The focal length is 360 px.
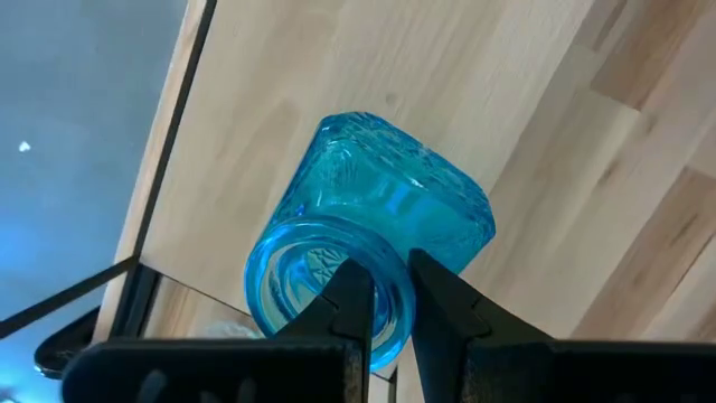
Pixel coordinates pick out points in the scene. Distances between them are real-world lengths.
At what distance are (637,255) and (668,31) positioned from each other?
0.148 m

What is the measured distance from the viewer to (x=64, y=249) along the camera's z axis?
1328 millimetres

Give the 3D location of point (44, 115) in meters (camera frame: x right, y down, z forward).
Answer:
(-1.074, -0.301, 1.218)

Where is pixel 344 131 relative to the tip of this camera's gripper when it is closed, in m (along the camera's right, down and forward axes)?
(-0.015, -0.042, 0.004)

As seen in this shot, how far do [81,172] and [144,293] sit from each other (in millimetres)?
1248

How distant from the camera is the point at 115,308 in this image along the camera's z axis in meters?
0.301

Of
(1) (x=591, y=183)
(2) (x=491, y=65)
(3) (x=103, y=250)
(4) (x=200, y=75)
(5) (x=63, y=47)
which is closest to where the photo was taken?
(2) (x=491, y=65)

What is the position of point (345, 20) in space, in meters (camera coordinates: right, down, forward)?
(-0.009, -0.105, 0.206)

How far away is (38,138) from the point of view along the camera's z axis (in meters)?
1.239

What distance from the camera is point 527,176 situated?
253mm

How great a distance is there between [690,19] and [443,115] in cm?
16.9

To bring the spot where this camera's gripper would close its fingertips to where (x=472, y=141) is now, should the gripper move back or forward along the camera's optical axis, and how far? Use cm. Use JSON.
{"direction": "forward", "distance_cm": 10.1}

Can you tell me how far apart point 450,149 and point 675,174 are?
0.161 meters

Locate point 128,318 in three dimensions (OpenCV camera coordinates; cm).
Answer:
(-19.9, 9.8, 30.8)

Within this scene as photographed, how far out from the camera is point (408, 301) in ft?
0.307

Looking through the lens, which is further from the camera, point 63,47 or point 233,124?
point 63,47

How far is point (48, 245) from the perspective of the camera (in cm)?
133.3

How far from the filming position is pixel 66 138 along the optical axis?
1227 millimetres

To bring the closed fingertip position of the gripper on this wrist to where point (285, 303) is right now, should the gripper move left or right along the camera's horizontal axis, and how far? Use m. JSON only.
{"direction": "left", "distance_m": 0.032}

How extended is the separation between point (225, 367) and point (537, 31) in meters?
0.222

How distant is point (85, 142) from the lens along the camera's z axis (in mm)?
1223

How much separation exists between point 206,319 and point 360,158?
0.872 ft

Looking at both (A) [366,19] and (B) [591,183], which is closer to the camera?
(A) [366,19]

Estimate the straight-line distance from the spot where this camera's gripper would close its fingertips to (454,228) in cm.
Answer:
2.2

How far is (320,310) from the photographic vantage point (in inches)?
2.66

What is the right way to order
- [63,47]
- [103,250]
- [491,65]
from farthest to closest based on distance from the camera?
[103,250] > [63,47] > [491,65]

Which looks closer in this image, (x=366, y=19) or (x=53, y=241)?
(x=366, y=19)
